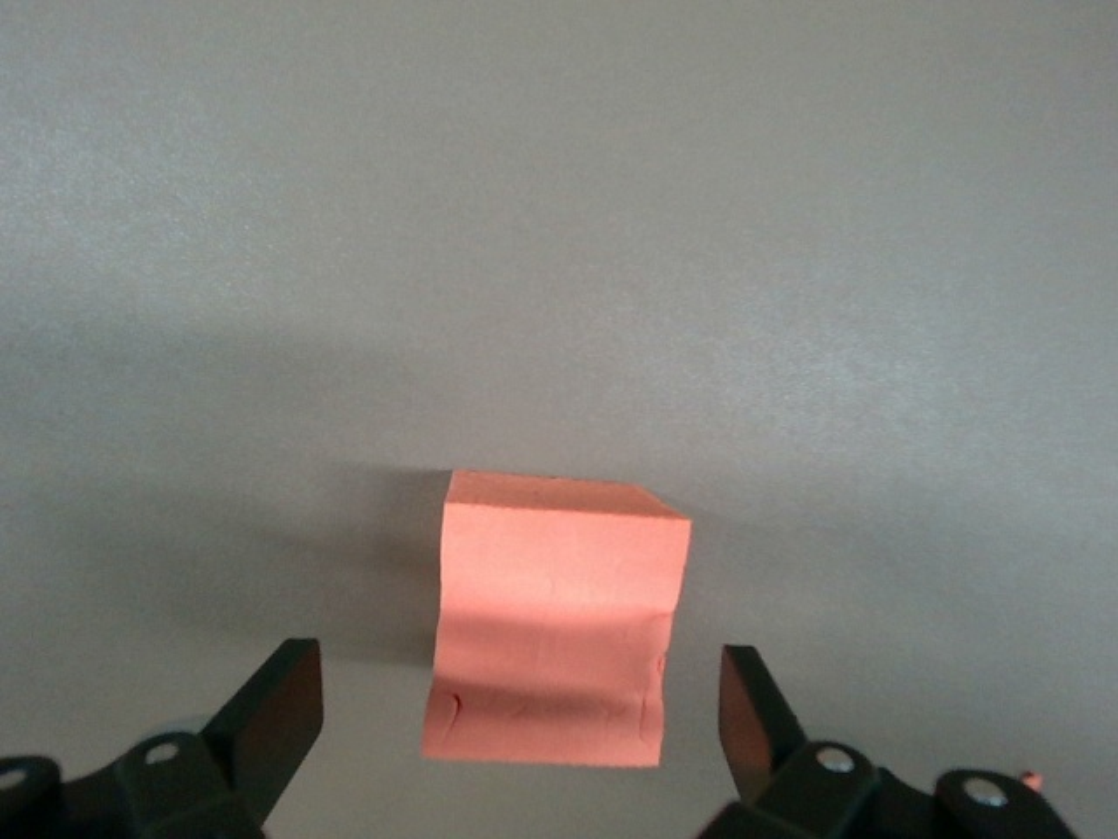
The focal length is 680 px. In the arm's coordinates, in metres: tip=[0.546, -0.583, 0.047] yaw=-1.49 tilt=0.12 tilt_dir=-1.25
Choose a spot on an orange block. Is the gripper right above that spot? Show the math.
Orange block: pixel (558, 617)
Spot straight below the gripper: (522, 683)
Gap right in the picture ≈ 0.008 m
Gap up in the picture ≈ 0.017 m
Picture right, in the arm's axes = (cos(yaw), sin(yaw)) = (cos(-1.49), sin(-1.49)) = (0.081, -0.997)
Picture up, in the arm's axes = (-sin(yaw), cos(yaw)) = (0.997, 0.081)
Move = gap right × picture right + gap up × picture up = 0.008 × (0.081, -0.997) + 0.017 × (0.997, 0.081) = (0.018, -0.007) m
New position = tip + move = (0.546, -0.583) + (0.018, -0.007) = (0.564, -0.590) m
Distance to move = √(0.018² + (-0.007)²) = 0.019 m
Lined up (within 0.02 m)? 0.019 < 0.02, so yes
